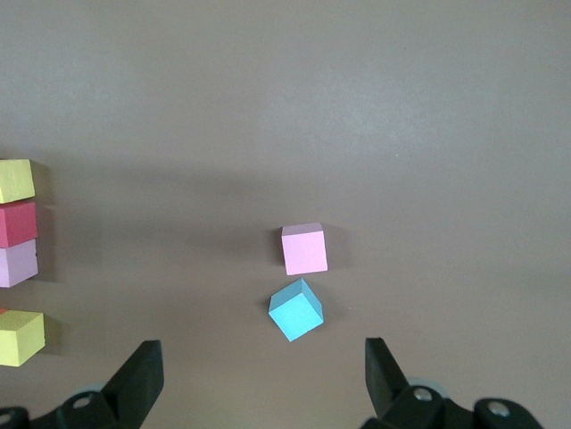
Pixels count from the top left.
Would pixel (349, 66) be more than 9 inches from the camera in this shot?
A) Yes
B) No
A

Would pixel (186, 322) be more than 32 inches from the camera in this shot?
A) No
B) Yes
A

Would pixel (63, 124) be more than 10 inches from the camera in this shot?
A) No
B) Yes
B

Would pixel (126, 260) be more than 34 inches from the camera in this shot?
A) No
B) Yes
A

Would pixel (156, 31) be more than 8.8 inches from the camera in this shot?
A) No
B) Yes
B

